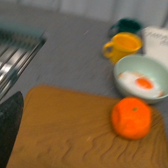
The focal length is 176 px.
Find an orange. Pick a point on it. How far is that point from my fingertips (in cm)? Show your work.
Where the fingertips would meet: pixel (96, 97), depth ≈ 10.2 cm
Orange: pixel (131, 118), depth ≈ 30.2 cm
Forward = object depth - fingertip depth = 30.2 - 10.2 = 20.0 cm
Right of the fingertips ≈ 8.0 cm
Down from the fingertips ≈ 7.2 cm
Distance = √(forward² + right² + down²) = √(20.0² + 8.0² + 7.2²) = 22.7 cm
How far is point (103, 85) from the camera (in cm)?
44.0
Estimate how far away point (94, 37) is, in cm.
59.6
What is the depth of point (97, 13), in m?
0.680
